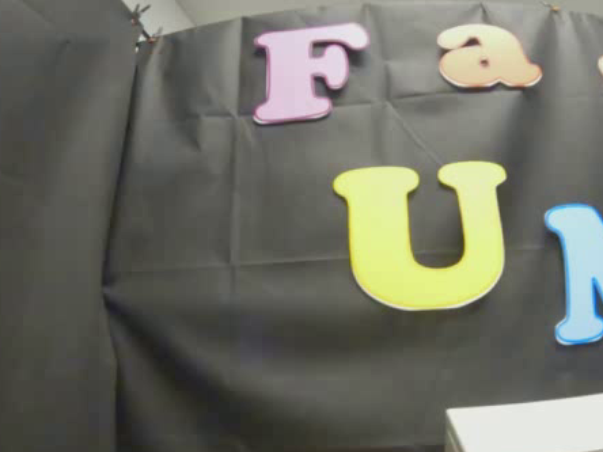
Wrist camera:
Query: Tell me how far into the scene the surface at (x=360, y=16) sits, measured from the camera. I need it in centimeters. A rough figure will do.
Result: 111
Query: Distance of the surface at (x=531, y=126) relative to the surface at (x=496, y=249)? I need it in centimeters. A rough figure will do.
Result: 37
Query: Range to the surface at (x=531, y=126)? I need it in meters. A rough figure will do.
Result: 0.89
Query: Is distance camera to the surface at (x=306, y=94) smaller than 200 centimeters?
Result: yes
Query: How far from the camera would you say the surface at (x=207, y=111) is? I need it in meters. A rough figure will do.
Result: 1.02
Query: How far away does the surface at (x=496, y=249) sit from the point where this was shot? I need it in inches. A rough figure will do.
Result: 31
